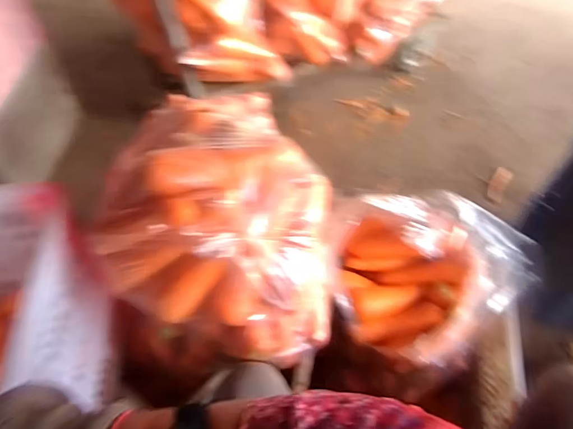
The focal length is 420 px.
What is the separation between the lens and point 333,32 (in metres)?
1.232

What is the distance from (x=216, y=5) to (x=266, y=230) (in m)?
0.761

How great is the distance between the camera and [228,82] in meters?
1.271

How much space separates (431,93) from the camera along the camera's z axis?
1628mm

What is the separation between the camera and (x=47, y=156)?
4.204ft

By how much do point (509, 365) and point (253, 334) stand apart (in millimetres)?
461

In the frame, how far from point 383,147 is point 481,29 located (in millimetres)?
1393

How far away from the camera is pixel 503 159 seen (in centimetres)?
140.8

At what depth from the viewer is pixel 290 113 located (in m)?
1.508

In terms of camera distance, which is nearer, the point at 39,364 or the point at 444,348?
the point at 39,364

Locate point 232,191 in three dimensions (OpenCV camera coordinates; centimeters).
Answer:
(-6.0, -2.6, 46.7)

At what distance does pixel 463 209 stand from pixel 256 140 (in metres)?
0.413

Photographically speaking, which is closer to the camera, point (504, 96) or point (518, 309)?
point (518, 309)

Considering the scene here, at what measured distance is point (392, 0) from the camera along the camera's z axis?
4.238 feet

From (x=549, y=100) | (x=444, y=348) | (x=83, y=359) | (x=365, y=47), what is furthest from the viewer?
(x=549, y=100)

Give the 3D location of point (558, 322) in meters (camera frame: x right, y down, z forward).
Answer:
(0.720, 0.287, 1.107)

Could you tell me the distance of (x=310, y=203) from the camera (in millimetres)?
542

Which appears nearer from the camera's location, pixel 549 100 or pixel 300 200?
pixel 300 200

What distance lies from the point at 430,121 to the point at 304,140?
502 millimetres

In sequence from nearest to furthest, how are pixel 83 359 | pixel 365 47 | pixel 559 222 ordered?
1. pixel 83 359
2. pixel 559 222
3. pixel 365 47

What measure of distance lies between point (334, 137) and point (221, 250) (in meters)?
1.083

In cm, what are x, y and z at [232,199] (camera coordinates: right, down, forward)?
(-6.0, -1.7, 46.4)

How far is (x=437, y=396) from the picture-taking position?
0.819 m
